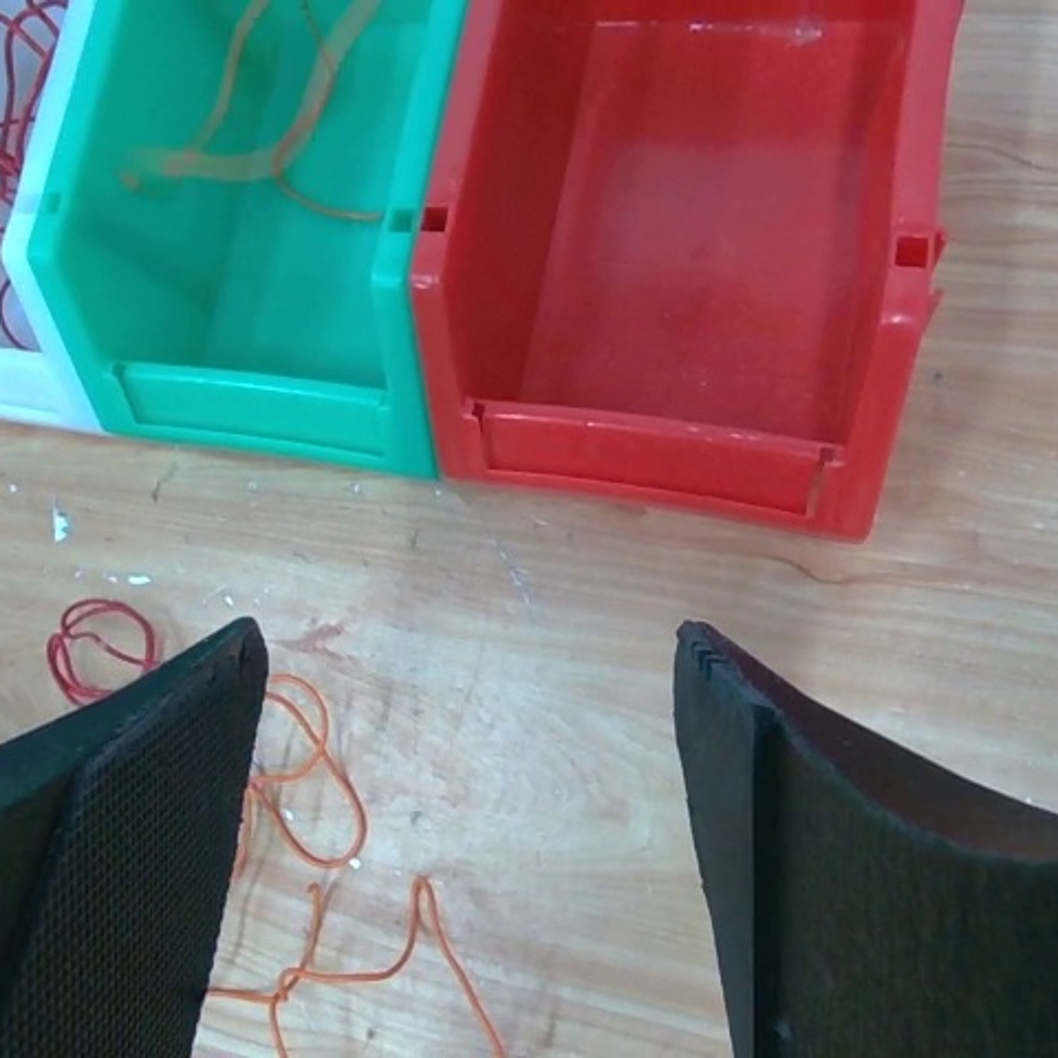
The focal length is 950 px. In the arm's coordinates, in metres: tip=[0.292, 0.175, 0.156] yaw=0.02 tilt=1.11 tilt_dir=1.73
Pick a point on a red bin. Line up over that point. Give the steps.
Red bin: pixel (684, 241)
Spot straight below the gripper: (621, 690)
Gap right in the image: about 0.026 m
Gap up in the image: about 0.140 m
Image right, in the arm's axes = (cos(yaw), sin(yaw)) = (cos(0.02), sin(0.02)) = (1.000, 0.020)
Image up, in the arm's axes = (-sin(yaw), cos(yaw)) = (-0.020, 1.000)
Move = gap right * image right + gap up * image up = 0.026 * (1.000, 0.020) + 0.140 * (-0.020, 1.000) = (0.023, 0.141) m
Target = tip + move = (0.292, 0.175) + (0.023, 0.141) = (0.315, 0.316) m
Distance to move = sqrt(0.023^2 + 0.141^2) = 0.143 m
Lined up before the move (within 0.02 m)? 0.143 >= 0.02, so no
